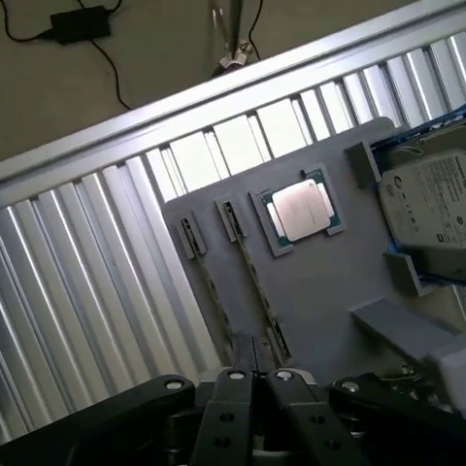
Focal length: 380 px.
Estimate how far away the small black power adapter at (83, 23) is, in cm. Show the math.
Real span: about 17.9 cm
Opposite edges: (49, 31), (108, 19)
Apparent span = sqrt((108 - 49)^2 + (31 - 19)^2) = 60 px
Distance = focal length * real span / apparent span = 380 * 17.9 / 60 = 113.4 cm
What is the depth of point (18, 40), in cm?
113.7
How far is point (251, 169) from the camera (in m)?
0.318
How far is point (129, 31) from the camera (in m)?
1.132
